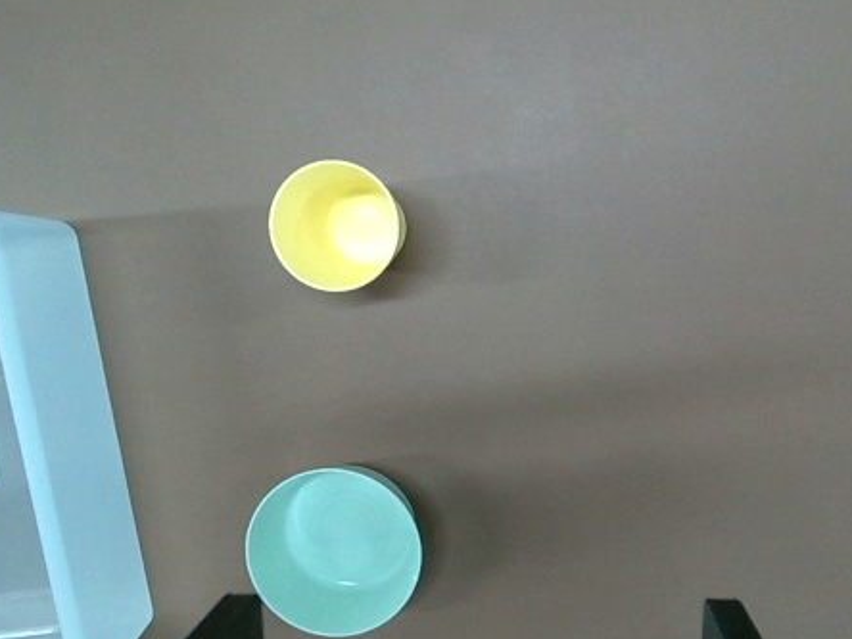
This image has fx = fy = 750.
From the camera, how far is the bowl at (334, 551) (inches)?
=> 21.5in.
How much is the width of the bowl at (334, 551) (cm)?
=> 12.2cm.
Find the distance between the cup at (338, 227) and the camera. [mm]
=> 509mm.
